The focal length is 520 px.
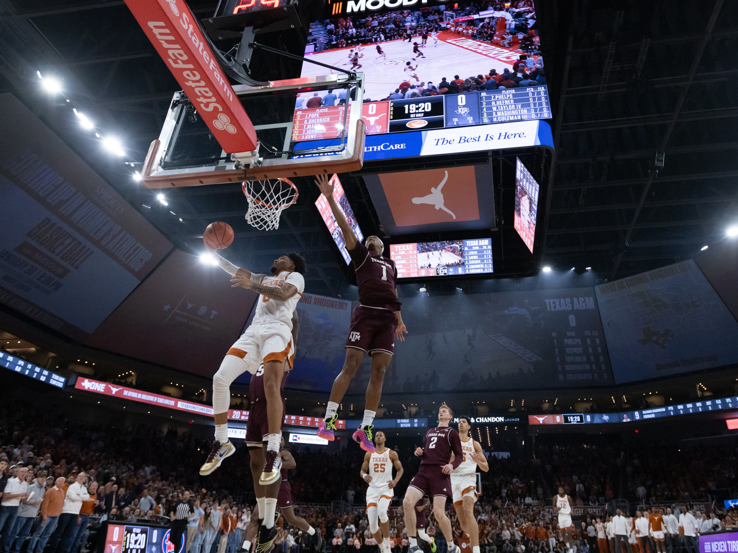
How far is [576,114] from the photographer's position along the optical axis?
1430 centimetres

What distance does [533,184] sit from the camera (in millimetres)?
10346

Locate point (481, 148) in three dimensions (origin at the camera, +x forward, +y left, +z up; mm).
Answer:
(8480, -1891, 2138)

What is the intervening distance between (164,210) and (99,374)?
10.5m

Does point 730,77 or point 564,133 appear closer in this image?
point 730,77

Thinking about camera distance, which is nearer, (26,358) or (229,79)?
(229,79)

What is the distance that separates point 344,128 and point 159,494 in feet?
48.9

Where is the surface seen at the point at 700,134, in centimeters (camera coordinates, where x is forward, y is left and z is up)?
(1433, -978, 418)

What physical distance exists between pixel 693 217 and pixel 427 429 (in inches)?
620

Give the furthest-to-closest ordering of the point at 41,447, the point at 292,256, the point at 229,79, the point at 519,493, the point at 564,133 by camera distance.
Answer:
the point at 519,493 > the point at 41,447 > the point at 564,133 > the point at 229,79 > the point at 292,256

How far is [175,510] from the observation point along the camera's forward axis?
1464cm

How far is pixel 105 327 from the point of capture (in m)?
19.5

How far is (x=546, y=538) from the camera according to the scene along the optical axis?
1732 cm

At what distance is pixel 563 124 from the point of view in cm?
1379

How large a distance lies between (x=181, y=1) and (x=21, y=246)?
12.7m

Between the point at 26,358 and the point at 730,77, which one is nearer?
the point at 730,77

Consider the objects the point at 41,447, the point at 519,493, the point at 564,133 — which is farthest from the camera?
the point at 519,493

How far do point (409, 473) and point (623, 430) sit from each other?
11.3m

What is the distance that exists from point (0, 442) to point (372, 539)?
11.0m

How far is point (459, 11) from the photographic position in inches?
393

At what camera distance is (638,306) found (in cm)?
2095

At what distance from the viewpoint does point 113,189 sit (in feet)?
51.4

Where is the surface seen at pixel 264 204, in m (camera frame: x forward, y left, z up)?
(7.05, 1.36, 0.95)
